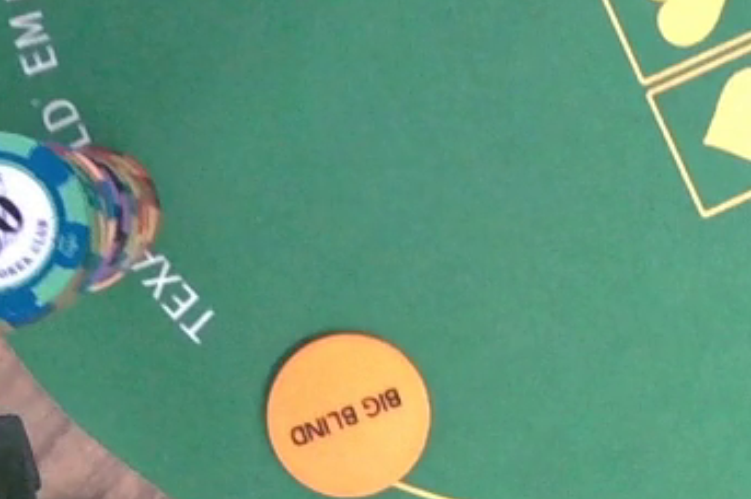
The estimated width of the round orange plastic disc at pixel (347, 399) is 49 mm.
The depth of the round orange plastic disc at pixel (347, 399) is 259 mm.
